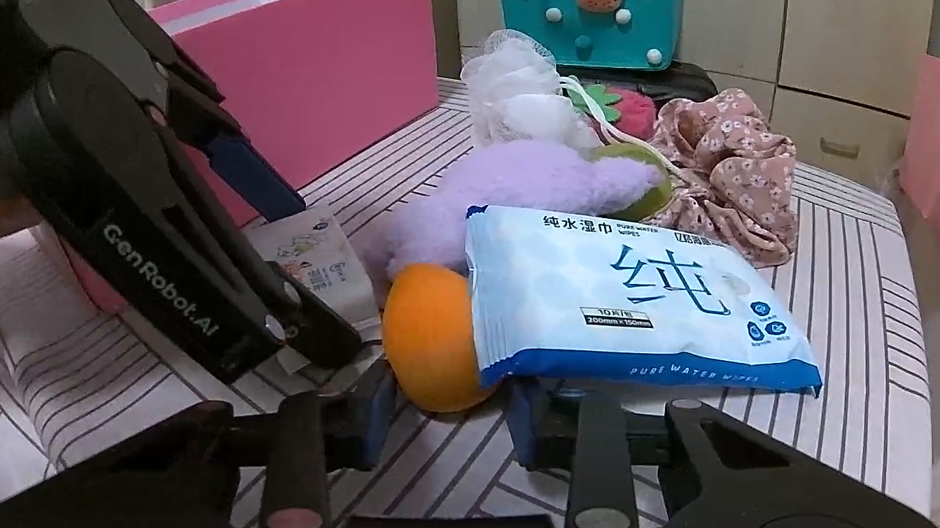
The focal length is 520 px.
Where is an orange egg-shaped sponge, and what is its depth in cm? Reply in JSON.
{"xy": [430, 346], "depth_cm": 13.6}
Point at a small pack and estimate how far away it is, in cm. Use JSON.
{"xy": [314, 266], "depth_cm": 19.5}
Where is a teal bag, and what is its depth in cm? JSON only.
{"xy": [591, 7], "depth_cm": 75.8}
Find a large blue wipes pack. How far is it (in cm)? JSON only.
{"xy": [630, 301], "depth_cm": 15.3}
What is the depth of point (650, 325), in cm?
14.5
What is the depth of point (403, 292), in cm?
15.5
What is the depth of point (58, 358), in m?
0.18
